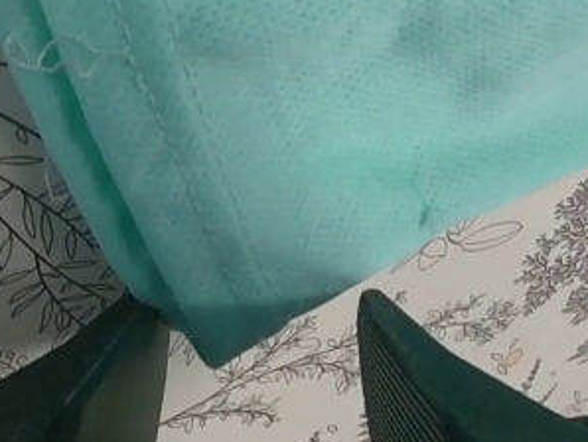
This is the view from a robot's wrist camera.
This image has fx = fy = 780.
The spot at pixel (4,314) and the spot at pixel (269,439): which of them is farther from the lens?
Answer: The spot at pixel (269,439).
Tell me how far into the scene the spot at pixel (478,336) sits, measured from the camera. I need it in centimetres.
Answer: 22.8 centimetres.
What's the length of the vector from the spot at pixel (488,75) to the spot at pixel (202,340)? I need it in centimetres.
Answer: 6.5 centimetres.
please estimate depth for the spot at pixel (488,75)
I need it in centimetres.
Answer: 12.5 centimetres.
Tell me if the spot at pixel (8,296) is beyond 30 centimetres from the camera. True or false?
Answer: False.
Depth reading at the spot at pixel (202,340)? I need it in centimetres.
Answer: 13.4 centimetres.
